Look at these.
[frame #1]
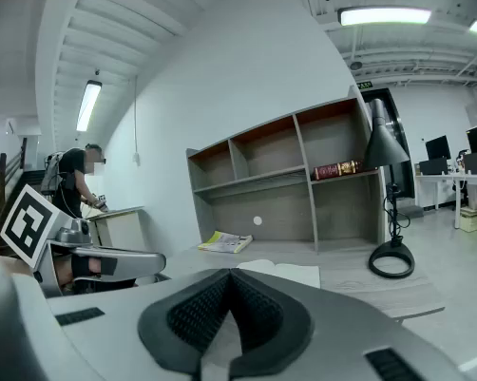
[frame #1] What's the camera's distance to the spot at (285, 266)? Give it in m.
0.441
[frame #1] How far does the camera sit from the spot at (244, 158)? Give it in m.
0.770
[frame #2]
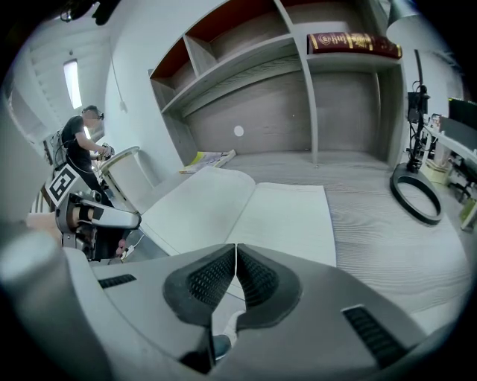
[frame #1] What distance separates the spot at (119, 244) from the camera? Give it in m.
0.999
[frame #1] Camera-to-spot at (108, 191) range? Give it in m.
2.353
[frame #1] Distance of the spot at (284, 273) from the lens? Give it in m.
0.405
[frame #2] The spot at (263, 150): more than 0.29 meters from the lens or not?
Yes.
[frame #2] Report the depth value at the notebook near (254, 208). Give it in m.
0.209
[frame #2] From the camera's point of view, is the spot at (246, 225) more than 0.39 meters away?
No.
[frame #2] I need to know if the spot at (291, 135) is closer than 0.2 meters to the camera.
No.
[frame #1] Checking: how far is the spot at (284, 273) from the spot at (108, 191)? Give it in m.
3.467
